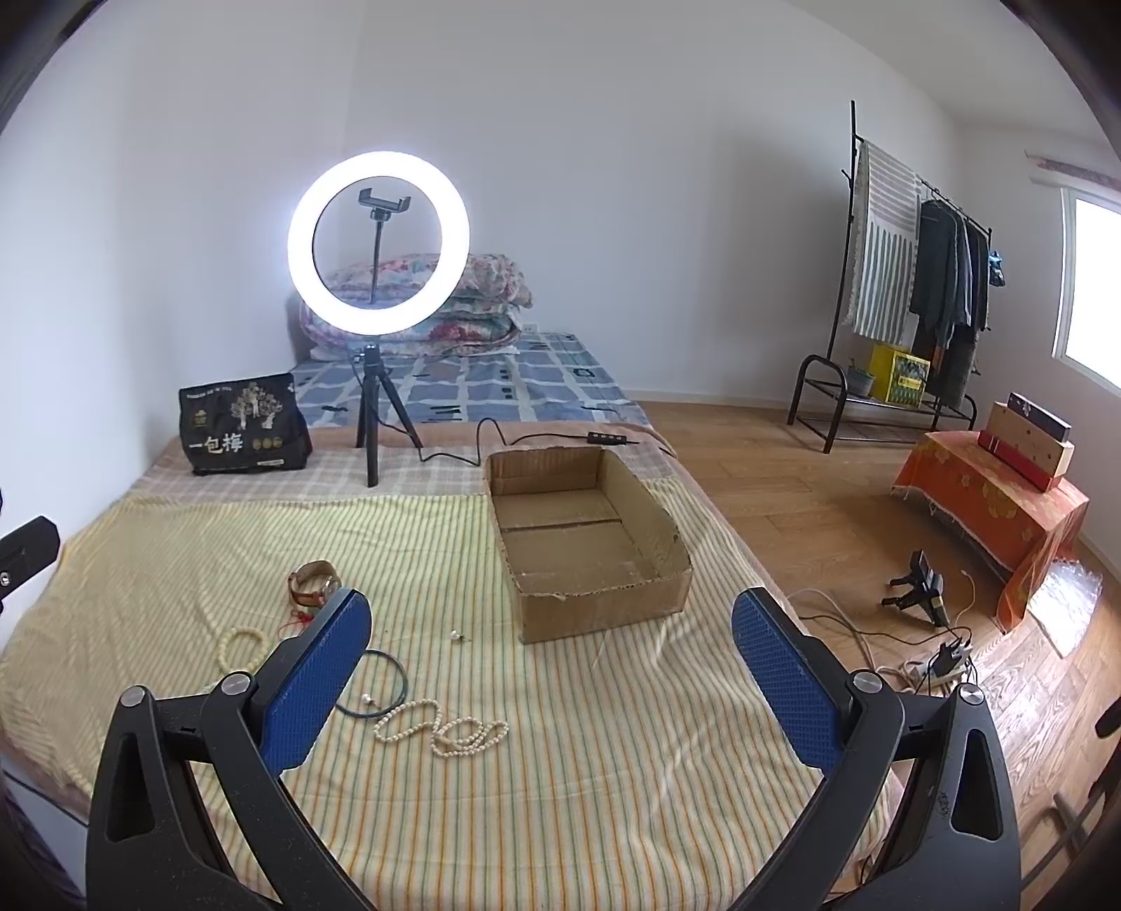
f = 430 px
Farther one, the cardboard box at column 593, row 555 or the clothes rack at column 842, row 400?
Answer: The clothes rack
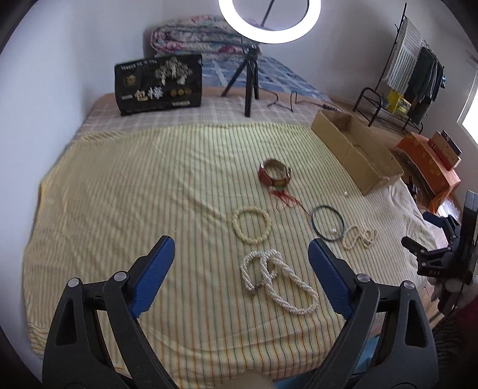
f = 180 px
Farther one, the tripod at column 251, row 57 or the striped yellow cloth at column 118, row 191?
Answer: The tripod
